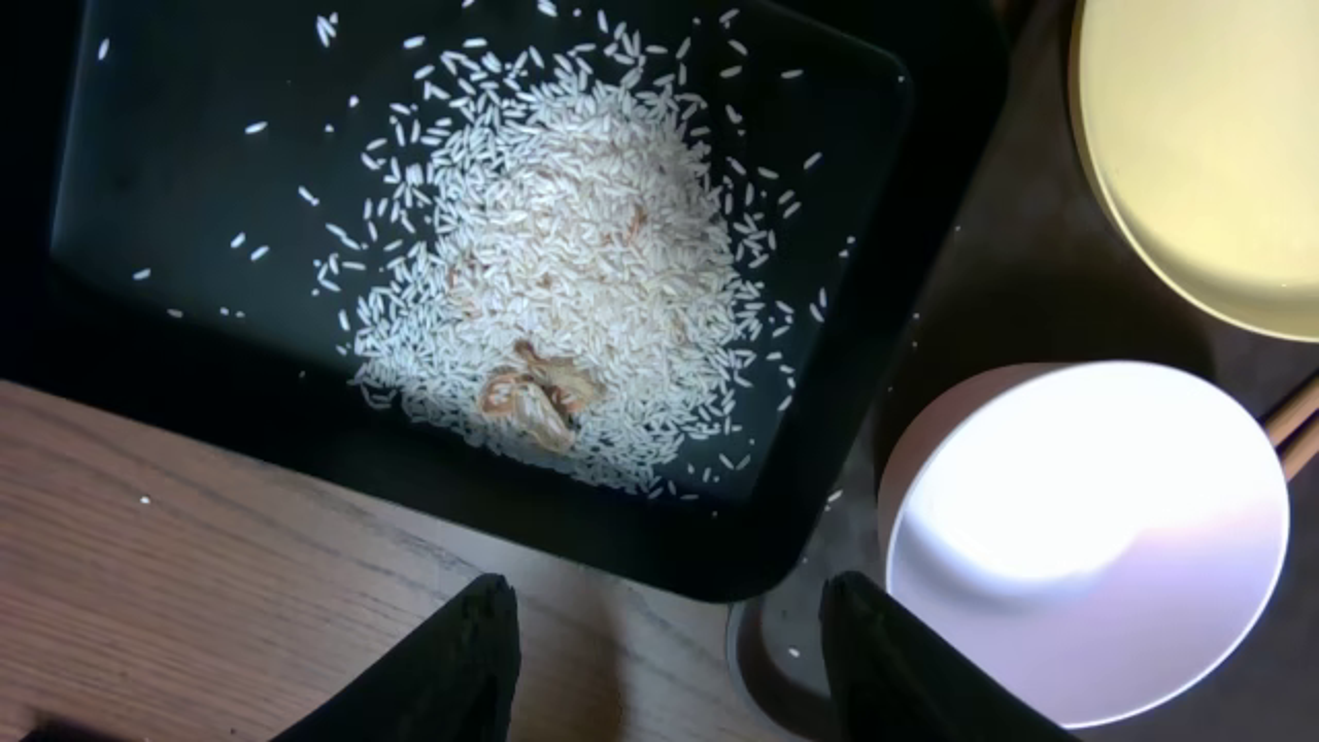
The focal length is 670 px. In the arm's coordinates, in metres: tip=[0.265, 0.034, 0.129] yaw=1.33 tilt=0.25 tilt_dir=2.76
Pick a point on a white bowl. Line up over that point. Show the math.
White bowl: at (1083, 485)
Going straight down, the gripper lands at: (648, 387)
Gap right in the picture ≈ 0.158 m
Gap up in the picture ≈ -0.035 m
Picture right, in the arm's axes = (cos(yaw), sin(yaw)) = (cos(1.33), sin(1.33)) = (0.238, 0.971)
Picture up, in the arm's axes = (-sin(yaw), cos(yaw)) = (-0.971, 0.238)
Move = gap right * picture right + gap up * picture up = 0.158 * (0.238, 0.971) + (-0.035) * (-0.971, 0.238) = (0.072, 0.145) m
Goal = tip + move = (0.265, 0.034) + (0.072, 0.145) = (0.337, 0.179) m
Distance to move = sqrt(0.072^2 + 0.145^2) = 0.162 m
Lined up already (within 0.02 m)? 0.162 >= 0.02, so no
